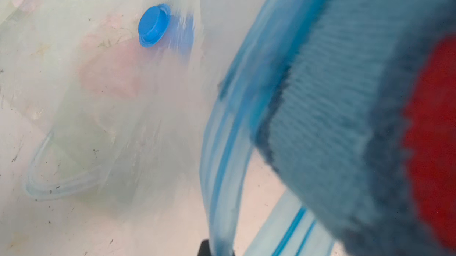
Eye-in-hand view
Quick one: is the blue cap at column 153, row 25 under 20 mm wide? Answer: no
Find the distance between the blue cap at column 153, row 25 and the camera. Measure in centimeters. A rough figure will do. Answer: That's 29 cm.
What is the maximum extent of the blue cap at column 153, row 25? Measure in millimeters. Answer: 53 mm, roughly.
